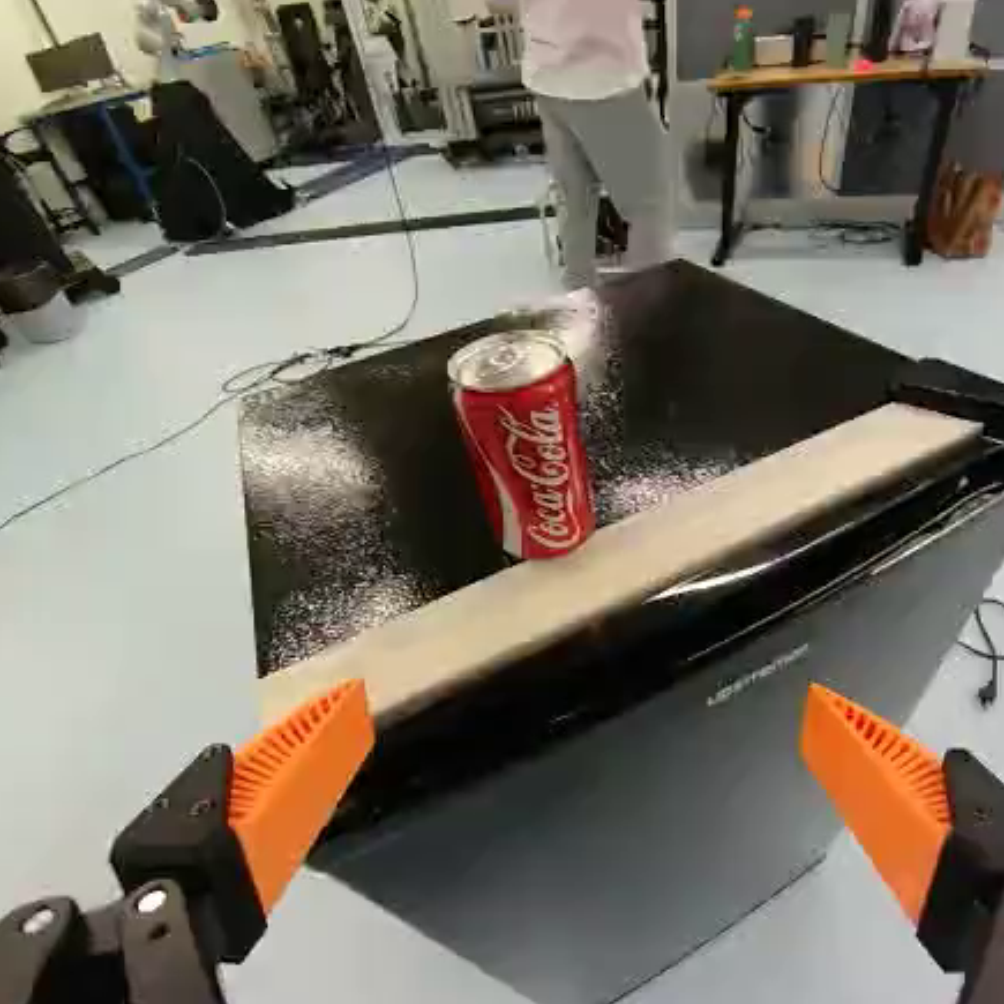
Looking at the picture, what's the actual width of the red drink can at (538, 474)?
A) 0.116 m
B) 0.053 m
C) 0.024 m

B

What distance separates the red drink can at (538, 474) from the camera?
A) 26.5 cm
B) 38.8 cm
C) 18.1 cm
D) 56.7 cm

A

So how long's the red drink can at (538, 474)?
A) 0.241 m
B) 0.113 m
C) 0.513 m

B

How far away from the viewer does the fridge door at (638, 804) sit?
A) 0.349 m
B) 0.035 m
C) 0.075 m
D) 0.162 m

A

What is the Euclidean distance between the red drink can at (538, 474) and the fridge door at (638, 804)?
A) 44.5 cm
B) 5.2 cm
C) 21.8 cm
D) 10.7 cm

C

